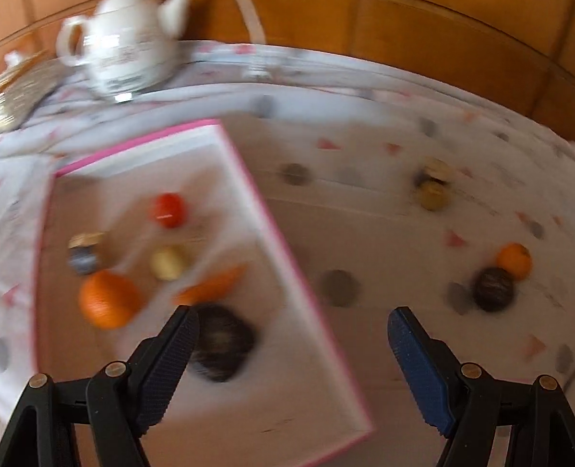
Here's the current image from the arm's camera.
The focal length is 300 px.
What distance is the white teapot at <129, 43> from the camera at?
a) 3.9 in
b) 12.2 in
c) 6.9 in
b

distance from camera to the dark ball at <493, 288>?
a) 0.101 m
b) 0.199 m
b

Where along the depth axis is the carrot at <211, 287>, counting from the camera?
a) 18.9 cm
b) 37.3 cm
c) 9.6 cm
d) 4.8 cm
a

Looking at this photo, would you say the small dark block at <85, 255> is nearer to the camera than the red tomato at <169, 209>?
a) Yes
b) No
a

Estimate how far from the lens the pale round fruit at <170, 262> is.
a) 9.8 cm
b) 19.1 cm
b

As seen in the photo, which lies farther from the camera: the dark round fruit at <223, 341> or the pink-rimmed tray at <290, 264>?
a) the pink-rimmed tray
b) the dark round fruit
a

